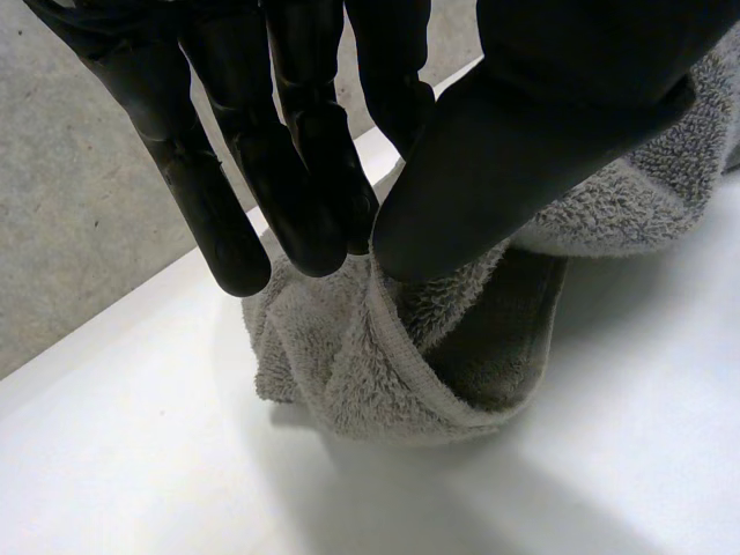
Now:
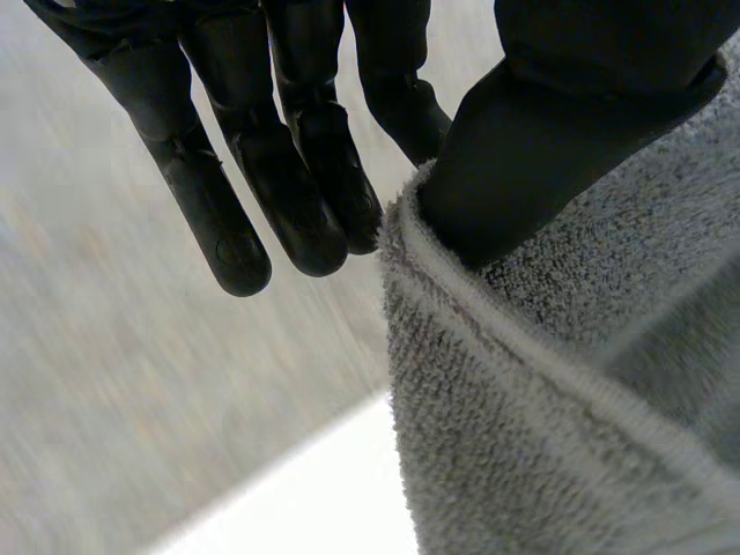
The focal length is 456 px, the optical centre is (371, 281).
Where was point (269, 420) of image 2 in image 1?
[144, 229]
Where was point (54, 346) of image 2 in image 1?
out of view
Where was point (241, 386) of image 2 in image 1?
[103, 192]
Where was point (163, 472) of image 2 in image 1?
[28, 284]
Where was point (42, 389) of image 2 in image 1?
out of view
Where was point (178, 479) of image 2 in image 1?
[48, 291]
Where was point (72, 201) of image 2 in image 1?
out of view
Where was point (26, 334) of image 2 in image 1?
out of view
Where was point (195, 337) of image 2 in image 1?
[33, 134]
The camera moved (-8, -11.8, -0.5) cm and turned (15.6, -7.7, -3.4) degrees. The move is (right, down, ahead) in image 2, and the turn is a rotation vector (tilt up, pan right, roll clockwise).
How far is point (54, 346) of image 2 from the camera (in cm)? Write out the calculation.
Match in image 1: out of view, so can't triangulate
Depth by eye ≈ 56.7 cm
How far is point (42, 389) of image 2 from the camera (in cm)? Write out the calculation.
Match in image 1: out of view, so can't triangulate
Depth by eye ≈ 56.1 cm
